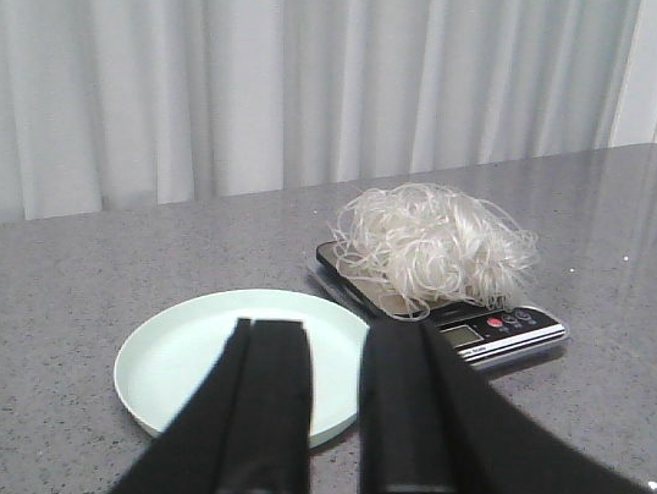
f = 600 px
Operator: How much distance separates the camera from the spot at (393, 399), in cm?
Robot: 9.1 centimetres.
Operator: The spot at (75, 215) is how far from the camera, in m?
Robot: 0.708 metres.
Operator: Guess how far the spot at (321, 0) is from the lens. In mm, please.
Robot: 774 millimetres.
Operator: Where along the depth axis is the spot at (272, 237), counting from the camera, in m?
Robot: 0.668 metres.
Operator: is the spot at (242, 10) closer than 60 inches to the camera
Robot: Yes.
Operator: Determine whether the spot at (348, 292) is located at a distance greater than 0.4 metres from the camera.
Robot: Yes.
